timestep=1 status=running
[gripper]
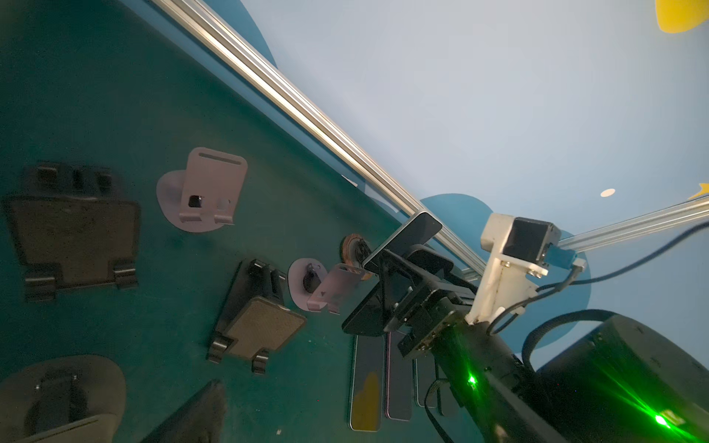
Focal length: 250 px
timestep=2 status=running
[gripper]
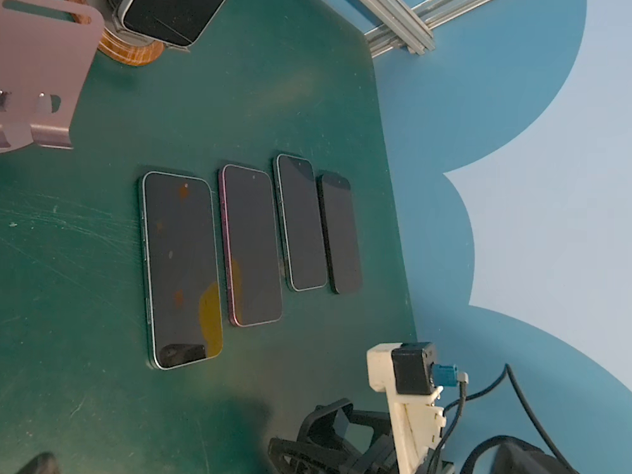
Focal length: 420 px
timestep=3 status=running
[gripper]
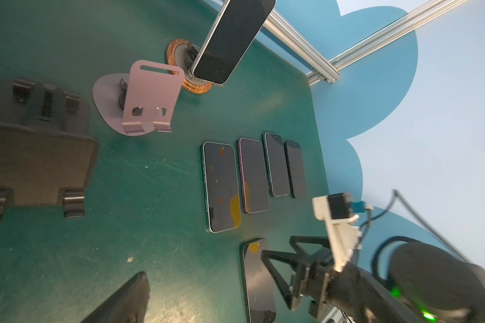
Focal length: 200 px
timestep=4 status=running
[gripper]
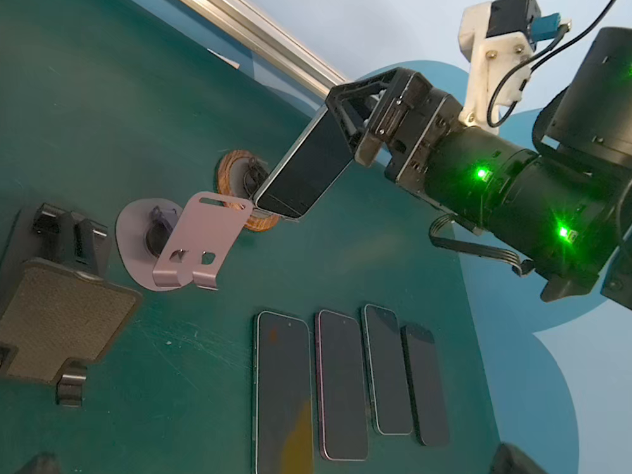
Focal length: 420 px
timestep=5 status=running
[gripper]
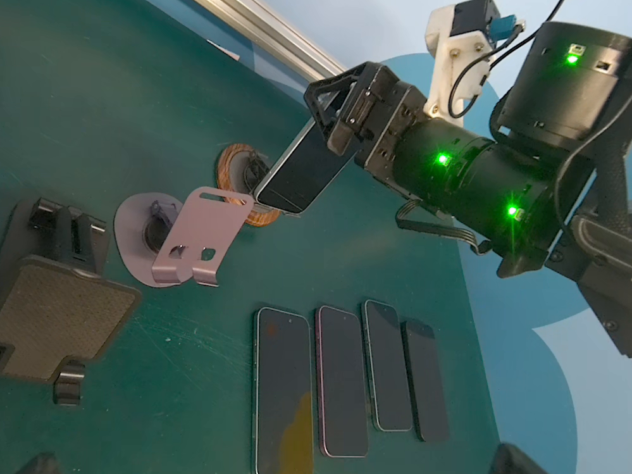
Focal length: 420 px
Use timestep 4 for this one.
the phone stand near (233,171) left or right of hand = left
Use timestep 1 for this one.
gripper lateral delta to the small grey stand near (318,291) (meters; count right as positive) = -0.039
